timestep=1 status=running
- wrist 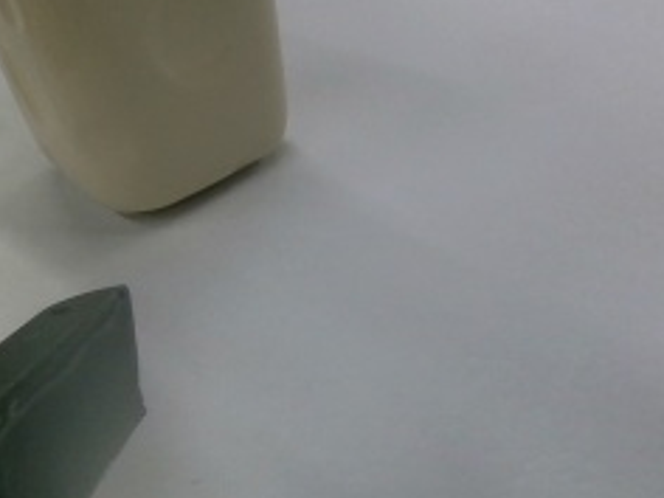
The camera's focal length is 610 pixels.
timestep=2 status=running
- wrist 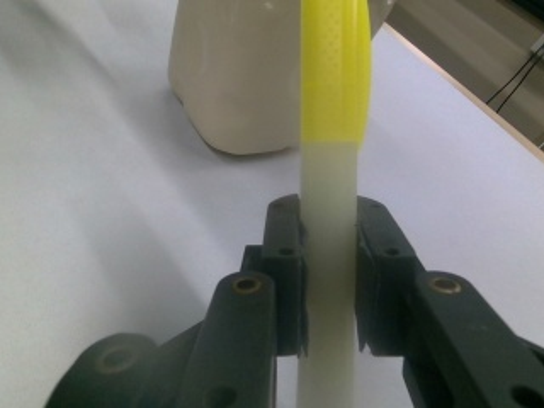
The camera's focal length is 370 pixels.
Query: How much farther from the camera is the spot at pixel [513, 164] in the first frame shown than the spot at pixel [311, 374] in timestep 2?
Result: 14.1 centimeters
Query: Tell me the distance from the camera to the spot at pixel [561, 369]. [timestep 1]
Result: around 15.8 centimeters
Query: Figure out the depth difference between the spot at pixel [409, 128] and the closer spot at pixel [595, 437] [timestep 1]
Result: around 11.2 centimeters
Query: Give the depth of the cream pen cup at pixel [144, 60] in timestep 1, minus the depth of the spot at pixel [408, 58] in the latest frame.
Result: -24.3 centimeters
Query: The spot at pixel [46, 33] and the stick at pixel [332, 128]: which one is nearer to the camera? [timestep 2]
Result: the stick at pixel [332, 128]
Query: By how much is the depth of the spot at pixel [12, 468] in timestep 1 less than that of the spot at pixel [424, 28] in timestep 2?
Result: 137.0 centimeters
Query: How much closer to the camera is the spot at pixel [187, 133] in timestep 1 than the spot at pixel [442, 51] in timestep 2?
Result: 119.7 centimeters
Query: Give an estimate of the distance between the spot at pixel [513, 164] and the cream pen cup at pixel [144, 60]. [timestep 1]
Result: around 13.4 centimeters
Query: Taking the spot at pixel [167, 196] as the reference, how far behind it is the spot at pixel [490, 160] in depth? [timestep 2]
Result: around 15.1 centimeters
